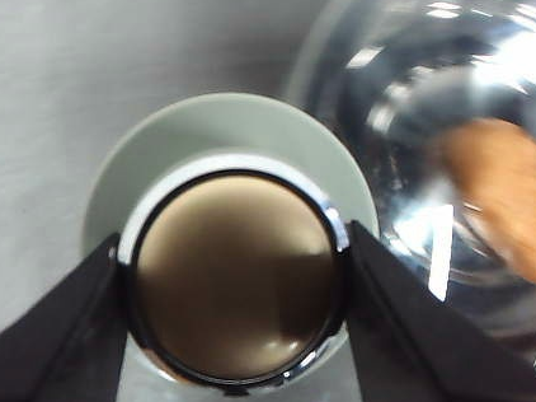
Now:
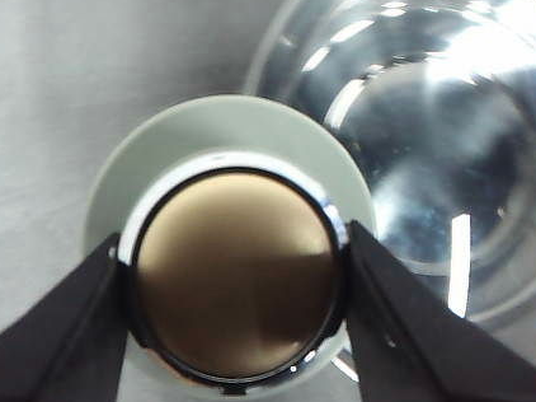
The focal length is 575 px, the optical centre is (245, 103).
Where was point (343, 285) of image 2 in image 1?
on the gripper
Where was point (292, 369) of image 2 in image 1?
moved
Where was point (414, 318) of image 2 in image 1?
on the gripper
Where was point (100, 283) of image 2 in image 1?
on the gripper
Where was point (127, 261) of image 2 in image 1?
on the gripper
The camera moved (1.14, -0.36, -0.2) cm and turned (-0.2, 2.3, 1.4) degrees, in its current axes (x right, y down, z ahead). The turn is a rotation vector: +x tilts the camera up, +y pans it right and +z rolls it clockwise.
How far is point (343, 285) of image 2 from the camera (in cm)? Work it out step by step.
Same point in image 1: it moves with the camera, so can't triangulate
Depth by eye ≈ 10.8 cm
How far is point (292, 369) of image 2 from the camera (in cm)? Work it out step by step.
Same point in image 1: it moved, so can't triangulate
Depth by eye ≈ 10.7 cm
